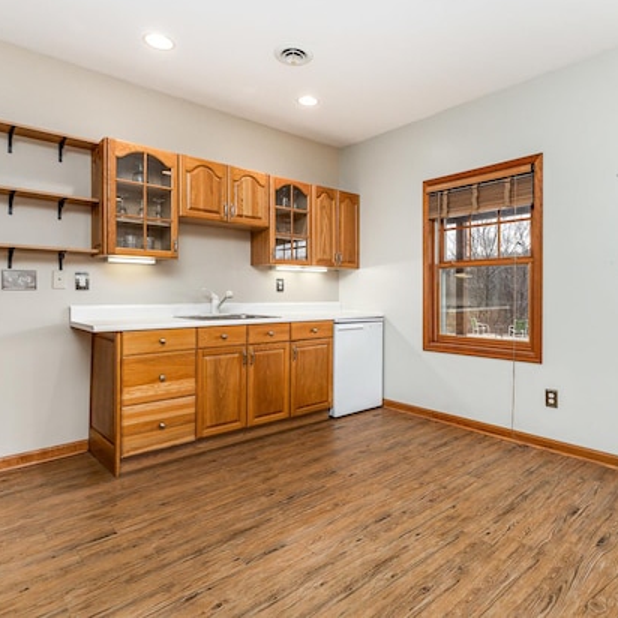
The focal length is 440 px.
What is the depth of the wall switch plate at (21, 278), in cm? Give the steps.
Endpoints: (1, 279), (37, 280)
Real size ≈ 23.5 cm
Size in the image = √((37 - 1)² + (280 - 279)²) = 36 px
Distance = focal length × real size / size in the image = 440 × 23.5 / 36 = 287.2 cm
